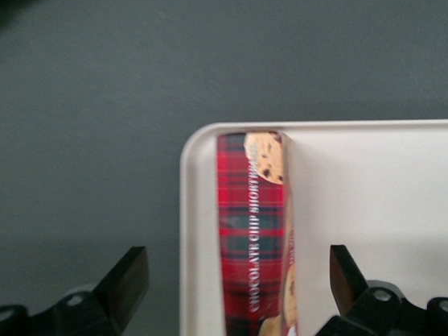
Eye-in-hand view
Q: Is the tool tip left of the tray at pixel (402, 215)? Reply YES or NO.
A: YES
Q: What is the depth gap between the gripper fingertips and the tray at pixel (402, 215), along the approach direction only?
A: Looks like 8.0 cm.
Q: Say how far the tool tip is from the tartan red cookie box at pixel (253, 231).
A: roughly 1.3 cm
